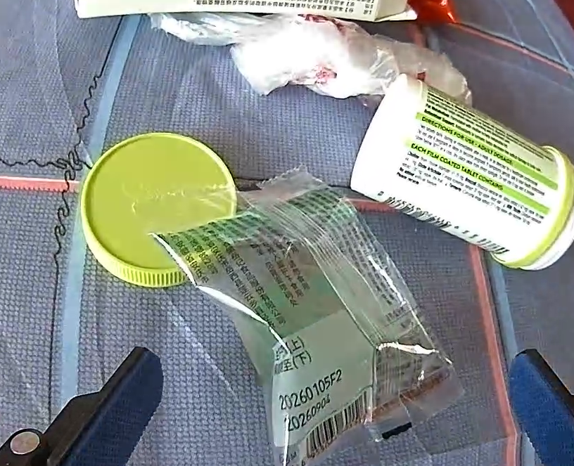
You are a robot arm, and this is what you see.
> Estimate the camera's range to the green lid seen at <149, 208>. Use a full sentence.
The estimated depth of the green lid seen at <149, 208> from the camera is 5.5 inches.
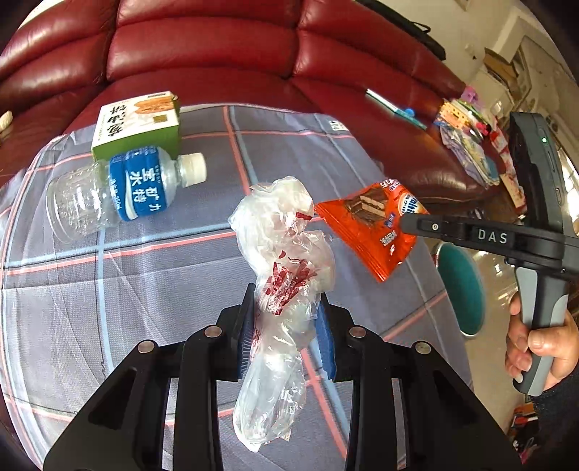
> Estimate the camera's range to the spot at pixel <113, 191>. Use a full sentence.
The estimated depth of the spot at pixel <113, 191> from the camera is 5.4 inches.
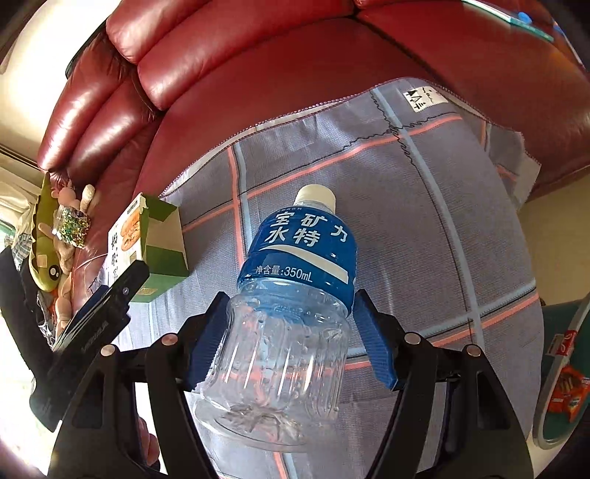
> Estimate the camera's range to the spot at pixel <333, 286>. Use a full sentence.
The estimated depth of the spot at pixel <333, 286> from the camera is 4.0 inches.
